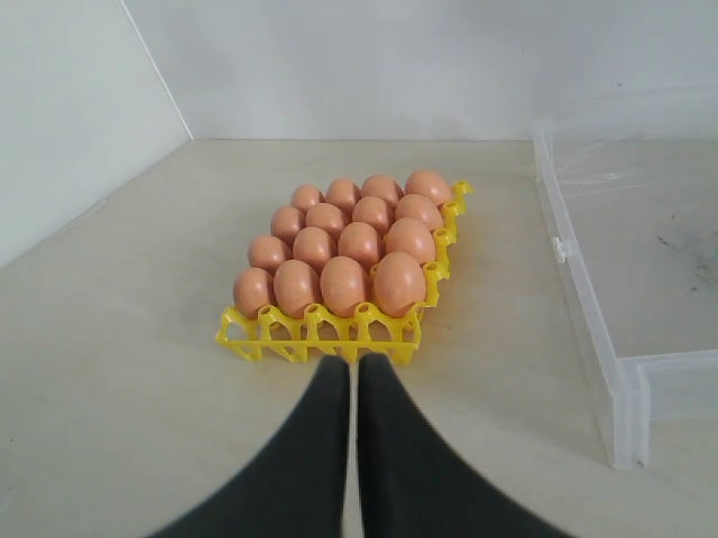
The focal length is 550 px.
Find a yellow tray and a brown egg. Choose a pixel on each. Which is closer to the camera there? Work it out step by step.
Yellow tray: pixel (290, 336), depth ≈ 49.6 cm
Brown egg: pixel (399, 283), depth ≈ 45.0 cm
Comparison: 45.0 < 49.6
Answer: brown egg
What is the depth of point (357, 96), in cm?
80.4
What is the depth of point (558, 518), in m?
0.32
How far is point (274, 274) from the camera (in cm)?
53.4
